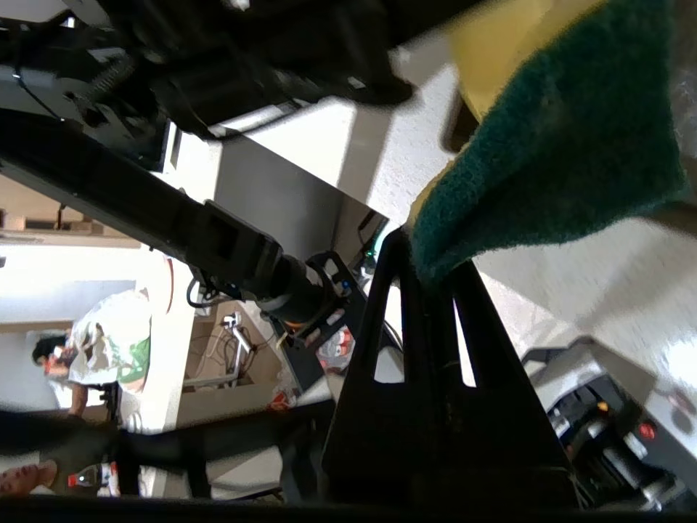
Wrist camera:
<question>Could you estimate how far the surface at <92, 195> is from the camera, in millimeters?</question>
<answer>Depth: 465 mm.</answer>
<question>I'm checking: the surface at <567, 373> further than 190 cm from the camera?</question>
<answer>no</answer>
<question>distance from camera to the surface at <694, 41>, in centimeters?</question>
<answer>The depth is 47.7 cm.</answer>
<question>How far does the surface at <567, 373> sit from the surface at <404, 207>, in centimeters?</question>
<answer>~70.9 cm</answer>
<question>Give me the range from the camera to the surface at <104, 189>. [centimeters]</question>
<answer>It's roughly 47.1 cm from the lens.</answer>
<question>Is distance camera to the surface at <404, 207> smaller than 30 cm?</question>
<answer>no</answer>
